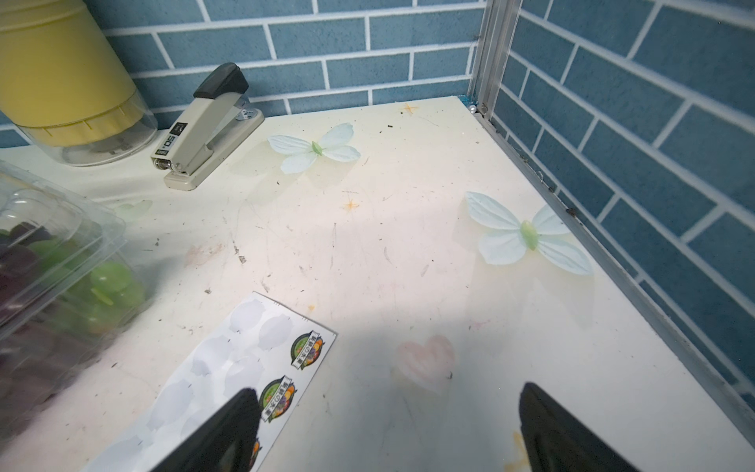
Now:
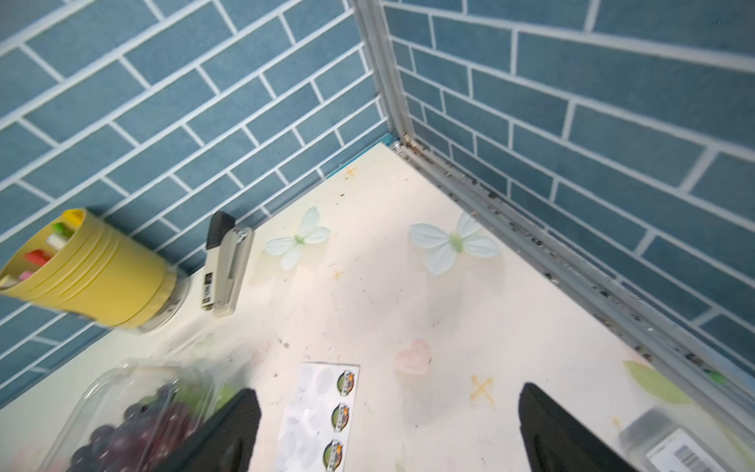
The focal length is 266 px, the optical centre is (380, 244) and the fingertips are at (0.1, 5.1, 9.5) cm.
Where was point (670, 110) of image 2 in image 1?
out of view
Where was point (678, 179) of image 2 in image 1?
out of view
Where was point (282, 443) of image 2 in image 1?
[166, 395]
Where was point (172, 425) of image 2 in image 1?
out of view
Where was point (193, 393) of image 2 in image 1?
[58, 250]
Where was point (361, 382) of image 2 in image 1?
[330, 360]
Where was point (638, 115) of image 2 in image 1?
out of view
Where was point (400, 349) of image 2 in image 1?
[407, 339]
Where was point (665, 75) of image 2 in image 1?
out of view
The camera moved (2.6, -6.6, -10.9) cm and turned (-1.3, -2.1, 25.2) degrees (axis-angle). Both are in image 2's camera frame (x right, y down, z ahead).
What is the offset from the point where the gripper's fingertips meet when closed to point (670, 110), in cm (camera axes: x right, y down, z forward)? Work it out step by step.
In image 1: out of view, so can't triangulate
Depth by eye ~ 17.3 cm
Right of the camera ~ 18.9 cm
Down from the camera ~ -8.2 cm
From the fingertips = (right, down, depth) - fingertips = (18.9, -8.2, 17.3) - (0.1, 5.1, 9.5) = (18.8, -13.3, 7.8) cm
Between the fingers? no
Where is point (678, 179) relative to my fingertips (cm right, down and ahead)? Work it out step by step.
In image 1: out of view, so can't triangulate
Depth by eye ~ 18.8 cm
Right of the camera ~ 21.1 cm
Down from the camera ~ -4.4 cm
From the fingertips = (right, down, depth) - fingertips = (21.1, -4.4, 18.8) - (0.1, 5.1, 9.5) = (21.0, -9.5, 9.3) cm
Between the fingers? no
